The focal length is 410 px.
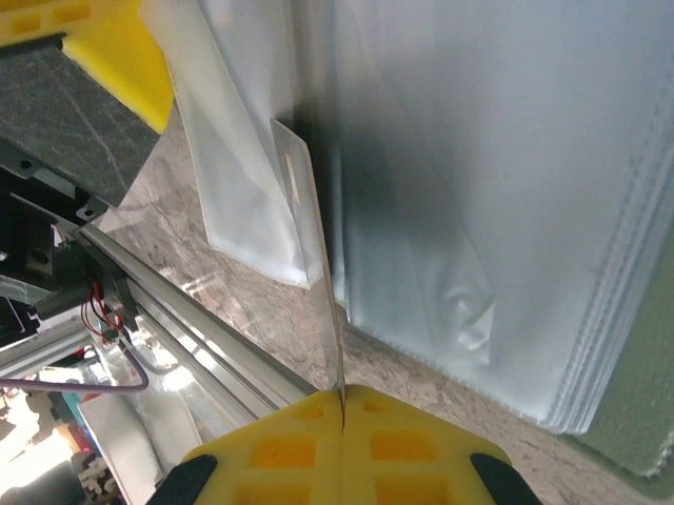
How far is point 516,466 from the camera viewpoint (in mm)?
107

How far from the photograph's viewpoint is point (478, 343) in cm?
10.0

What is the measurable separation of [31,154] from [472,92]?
4.83 inches

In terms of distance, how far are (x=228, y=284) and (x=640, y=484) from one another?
167mm

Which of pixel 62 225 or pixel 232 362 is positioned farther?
pixel 232 362

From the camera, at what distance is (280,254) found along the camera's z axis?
0.132 meters

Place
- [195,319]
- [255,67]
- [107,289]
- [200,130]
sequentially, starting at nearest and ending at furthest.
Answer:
[255,67], [200,130], [195,319], [107,289]

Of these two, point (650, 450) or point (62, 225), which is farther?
point (62, 225)

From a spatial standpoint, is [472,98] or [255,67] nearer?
[472,98]

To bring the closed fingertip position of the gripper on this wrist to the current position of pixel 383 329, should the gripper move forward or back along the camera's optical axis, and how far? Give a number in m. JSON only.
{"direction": "forward", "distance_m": 0.031}

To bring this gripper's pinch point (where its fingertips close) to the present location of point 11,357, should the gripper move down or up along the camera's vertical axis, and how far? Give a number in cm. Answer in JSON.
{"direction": "down", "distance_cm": 13.6}

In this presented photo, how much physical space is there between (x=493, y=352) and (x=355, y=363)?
0.191ft

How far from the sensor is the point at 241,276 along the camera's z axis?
0.184m

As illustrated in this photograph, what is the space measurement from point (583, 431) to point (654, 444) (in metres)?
0.013

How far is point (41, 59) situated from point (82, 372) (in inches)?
35.72

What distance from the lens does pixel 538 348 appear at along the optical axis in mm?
87

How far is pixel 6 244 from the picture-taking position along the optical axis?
0.427 feet

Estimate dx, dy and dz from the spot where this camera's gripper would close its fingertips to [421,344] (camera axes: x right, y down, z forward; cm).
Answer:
(2.2, -1.0, 2.2)

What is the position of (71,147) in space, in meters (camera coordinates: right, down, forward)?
(-0.080, -0.032, 0.122)

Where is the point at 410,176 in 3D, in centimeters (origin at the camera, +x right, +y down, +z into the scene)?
(1.6, -1.7, 9.2)

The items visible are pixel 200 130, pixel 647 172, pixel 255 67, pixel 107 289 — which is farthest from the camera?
pixel 107 289

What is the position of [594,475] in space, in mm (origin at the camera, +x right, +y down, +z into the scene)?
(57, 49, 90)

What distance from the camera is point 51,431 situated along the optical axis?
1.090 m

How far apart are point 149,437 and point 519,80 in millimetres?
777

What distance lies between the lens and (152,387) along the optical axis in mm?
480

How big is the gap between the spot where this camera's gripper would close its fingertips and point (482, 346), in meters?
0.037

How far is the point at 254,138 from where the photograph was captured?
0.386ft
